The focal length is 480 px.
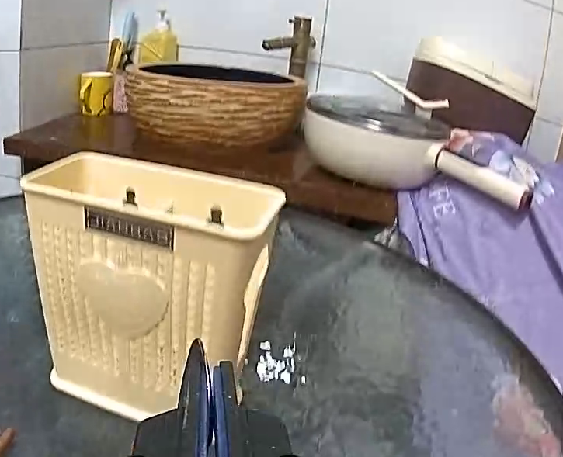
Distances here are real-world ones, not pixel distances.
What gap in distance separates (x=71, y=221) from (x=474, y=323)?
0.418 meters

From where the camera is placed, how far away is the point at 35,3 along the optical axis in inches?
34.12

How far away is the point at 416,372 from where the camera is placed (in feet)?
1.297

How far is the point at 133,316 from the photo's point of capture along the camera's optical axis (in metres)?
0.257

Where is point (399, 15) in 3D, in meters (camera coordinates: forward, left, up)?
(1.108, -0.314, 0.538)

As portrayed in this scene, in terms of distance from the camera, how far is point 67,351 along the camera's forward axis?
28.9 cm

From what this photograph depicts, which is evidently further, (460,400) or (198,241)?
(460,400)

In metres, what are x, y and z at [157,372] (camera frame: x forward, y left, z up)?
(0.273, 0.074, -0.087)

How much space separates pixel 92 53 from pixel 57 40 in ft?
0.568

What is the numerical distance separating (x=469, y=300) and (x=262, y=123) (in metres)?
0.523

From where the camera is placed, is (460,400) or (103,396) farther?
(460,400)

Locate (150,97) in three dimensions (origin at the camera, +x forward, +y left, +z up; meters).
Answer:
(0.851, 0.240, 0.249)

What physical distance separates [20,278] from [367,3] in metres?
1.046

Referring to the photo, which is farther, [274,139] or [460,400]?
[274,139]

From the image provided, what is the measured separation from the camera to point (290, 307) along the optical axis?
0.462m

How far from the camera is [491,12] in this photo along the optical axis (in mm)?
1064

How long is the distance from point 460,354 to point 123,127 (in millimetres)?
865

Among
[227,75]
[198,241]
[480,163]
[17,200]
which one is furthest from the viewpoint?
[227,75]

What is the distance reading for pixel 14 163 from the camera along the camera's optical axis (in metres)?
0.961

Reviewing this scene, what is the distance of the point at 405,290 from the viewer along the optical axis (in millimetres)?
530

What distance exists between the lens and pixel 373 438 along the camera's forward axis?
1.043ft

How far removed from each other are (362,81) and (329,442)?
3.410 ft

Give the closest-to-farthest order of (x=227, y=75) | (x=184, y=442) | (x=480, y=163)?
(x=184, y=442)
(x=480, y=163)
(x=227, y=75)
